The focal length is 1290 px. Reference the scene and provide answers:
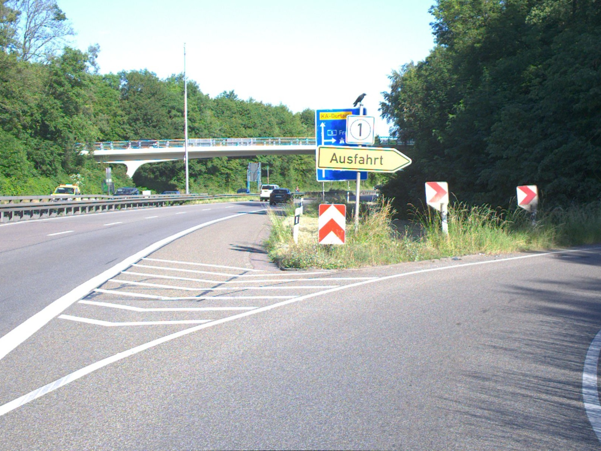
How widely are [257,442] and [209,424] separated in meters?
0.57

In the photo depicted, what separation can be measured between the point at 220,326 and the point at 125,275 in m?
7.79

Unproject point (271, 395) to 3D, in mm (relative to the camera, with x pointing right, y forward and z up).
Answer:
(-219, 9786, -1287)

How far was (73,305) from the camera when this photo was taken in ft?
53.1

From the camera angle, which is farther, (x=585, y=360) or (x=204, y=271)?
(x=204, y=271)

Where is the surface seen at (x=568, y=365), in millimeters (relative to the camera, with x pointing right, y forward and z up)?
(2584, 12434, -1339)

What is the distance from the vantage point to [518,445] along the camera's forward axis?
8.28 meters

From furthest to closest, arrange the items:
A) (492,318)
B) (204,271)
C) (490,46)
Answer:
(490,46), (204,271), (492,318)

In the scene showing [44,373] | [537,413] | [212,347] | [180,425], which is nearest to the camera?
[180,425]

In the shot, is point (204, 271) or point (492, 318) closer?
point (492, 318)

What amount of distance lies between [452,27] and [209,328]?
66274mm

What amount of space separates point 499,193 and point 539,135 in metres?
2.87

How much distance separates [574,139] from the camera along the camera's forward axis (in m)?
48.6

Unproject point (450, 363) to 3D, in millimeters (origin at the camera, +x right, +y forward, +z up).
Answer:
(1408, 12110, -1292)

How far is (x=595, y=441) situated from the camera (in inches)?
333

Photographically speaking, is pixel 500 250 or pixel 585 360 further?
pixel 500 250

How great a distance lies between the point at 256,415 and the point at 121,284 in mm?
11105

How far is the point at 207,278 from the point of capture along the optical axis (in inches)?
833

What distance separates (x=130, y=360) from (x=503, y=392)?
3296mm

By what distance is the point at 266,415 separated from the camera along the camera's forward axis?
9040 millimetres

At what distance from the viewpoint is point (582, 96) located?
4766cm

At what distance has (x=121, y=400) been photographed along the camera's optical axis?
30.8ft

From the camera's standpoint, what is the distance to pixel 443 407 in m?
9.58
